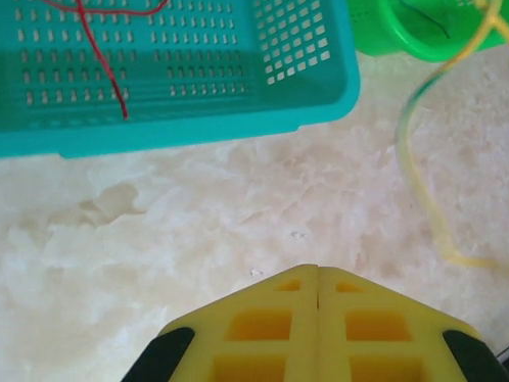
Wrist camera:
How far from the tips of my gripper is the teal basket near x=247, y=55 in centimetres? Round it. Leave out the unit. Answer: 31
